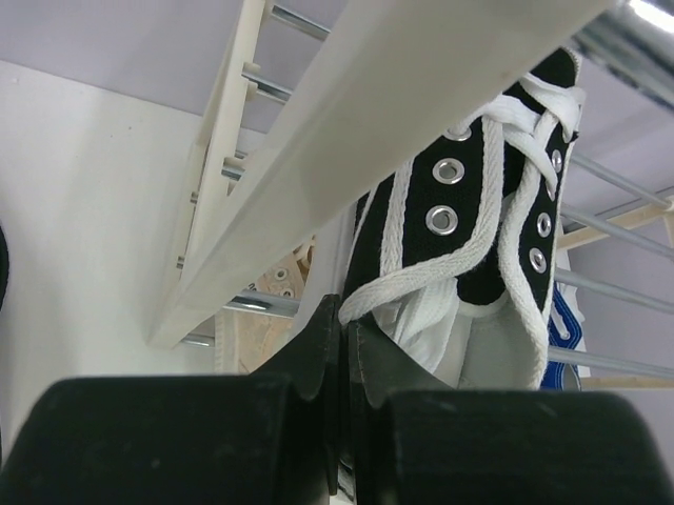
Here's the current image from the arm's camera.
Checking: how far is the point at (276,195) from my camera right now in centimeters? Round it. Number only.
8

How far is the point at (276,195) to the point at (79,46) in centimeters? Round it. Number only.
34

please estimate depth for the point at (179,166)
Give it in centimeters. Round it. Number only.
38

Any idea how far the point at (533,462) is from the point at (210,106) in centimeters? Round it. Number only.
33

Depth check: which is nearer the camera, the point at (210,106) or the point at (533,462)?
point at (533,462)

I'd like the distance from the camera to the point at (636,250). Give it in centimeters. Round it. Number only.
60

